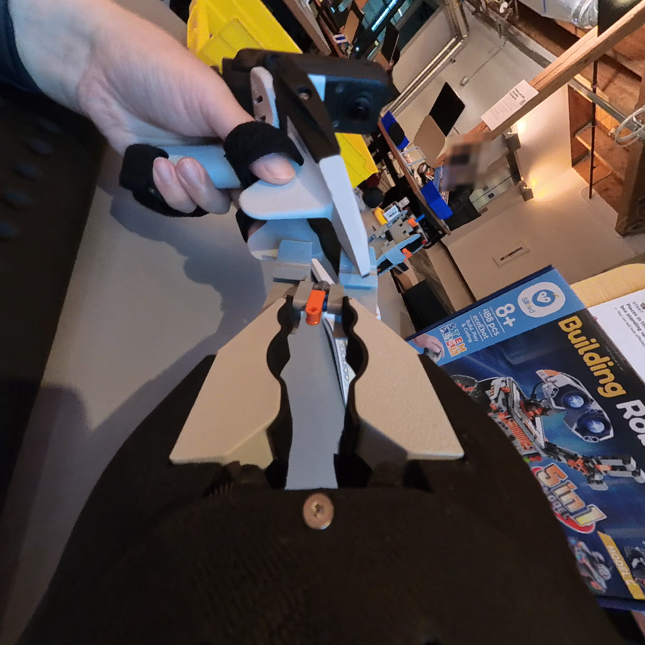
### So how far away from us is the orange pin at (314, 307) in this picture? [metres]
0.138

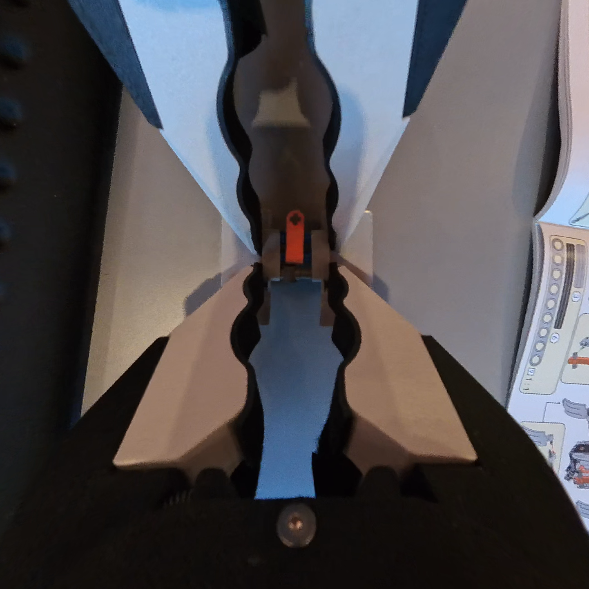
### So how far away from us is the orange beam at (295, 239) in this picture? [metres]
0.142

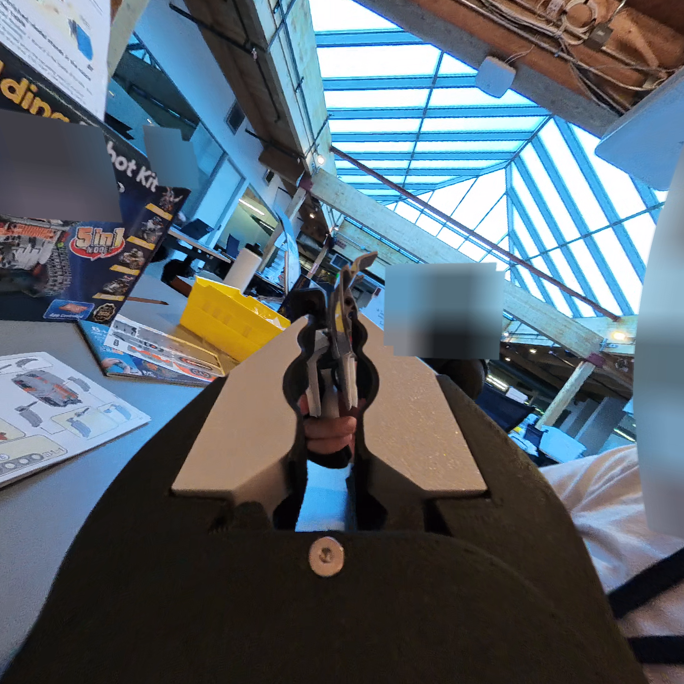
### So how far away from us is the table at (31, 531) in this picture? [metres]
0.161

